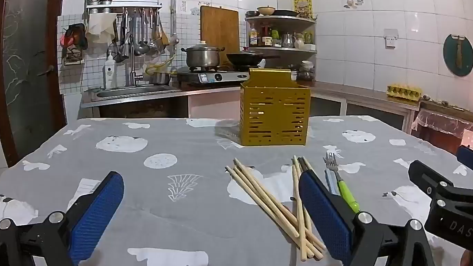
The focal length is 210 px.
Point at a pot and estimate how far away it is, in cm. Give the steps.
Location: (203, 56)
Opposite edges: (202, 44), (202, 67)
Span in the image = 67 - 44 = 23 px
Physical span ~ 16.2 cm
Depth = focal length * physical span / span in the image = 210 * 16.2 / 23 = 147.9 cm
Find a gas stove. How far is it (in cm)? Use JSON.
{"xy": [220, 75], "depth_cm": 141.4}
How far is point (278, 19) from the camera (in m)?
1.921
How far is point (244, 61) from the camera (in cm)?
167.7
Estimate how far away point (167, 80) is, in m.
1.590
